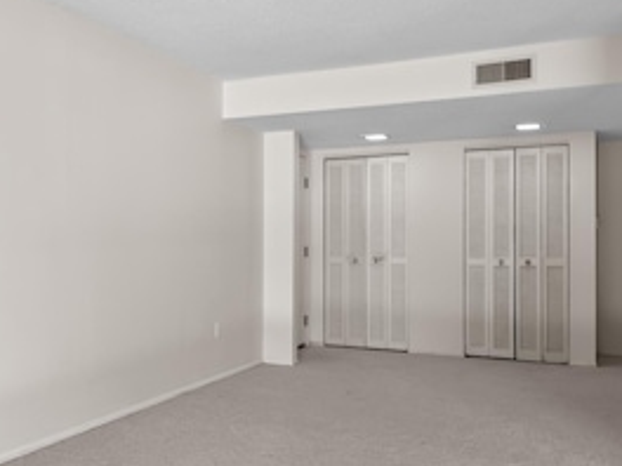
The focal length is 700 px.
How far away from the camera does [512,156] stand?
7.06m

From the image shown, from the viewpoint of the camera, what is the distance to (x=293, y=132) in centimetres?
642

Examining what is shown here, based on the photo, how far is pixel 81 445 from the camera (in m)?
3.72

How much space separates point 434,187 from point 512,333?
161 centimetres

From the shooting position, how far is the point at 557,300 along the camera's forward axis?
6939 mm

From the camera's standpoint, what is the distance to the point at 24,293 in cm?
358

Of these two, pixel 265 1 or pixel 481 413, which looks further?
pixel 481 413

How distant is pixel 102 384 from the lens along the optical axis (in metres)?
4.22

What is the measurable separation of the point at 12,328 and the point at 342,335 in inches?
181

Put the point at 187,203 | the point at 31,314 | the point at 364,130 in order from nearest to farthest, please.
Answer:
the point at 31,314
the point at 187,203
the point at 364,130

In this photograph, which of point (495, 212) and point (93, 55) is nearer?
point (93, 55)

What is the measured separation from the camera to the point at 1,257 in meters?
3.44

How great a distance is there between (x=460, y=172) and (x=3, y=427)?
507cm

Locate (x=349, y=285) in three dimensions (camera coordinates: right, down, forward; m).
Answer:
(0.38, 0.57, 7.59)

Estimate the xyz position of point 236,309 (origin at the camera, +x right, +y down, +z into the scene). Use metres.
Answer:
(-0.66, 0.66, 6.02)

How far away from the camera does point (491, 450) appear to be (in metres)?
3.92

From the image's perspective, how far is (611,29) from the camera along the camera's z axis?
15.0 feet

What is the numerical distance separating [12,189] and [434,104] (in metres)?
3.10

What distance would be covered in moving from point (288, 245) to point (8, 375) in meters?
3.36

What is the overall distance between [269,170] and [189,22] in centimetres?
246

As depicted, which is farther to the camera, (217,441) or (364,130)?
(364,130)

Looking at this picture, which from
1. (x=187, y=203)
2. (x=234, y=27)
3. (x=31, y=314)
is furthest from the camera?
(x=187, y=203)

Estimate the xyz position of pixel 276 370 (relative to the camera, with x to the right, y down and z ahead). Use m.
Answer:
(-0.32, 1.20, 6.12)
